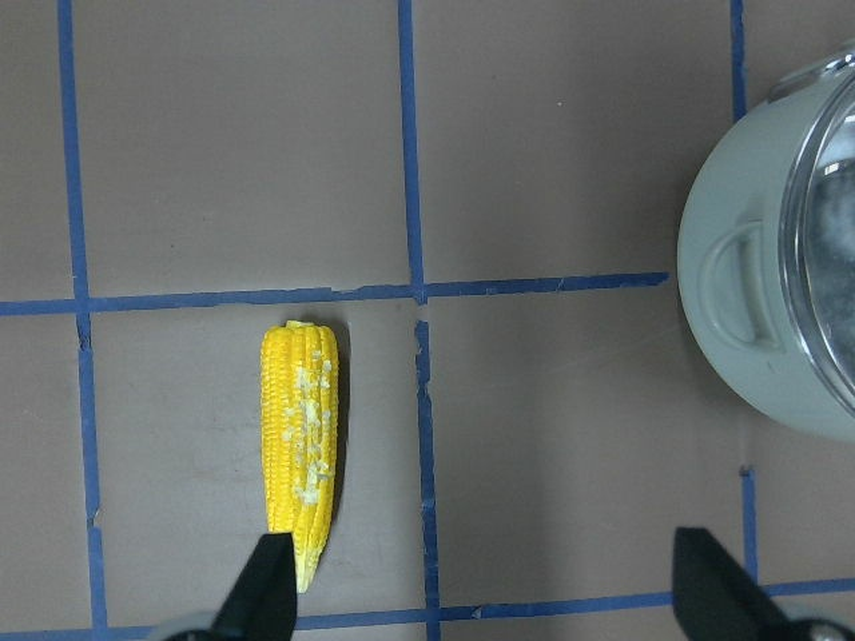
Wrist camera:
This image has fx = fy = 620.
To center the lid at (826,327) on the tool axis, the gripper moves 199 millimeters to the right and 35 millimeters up.
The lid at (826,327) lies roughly 270 millimeters from the fingertips.
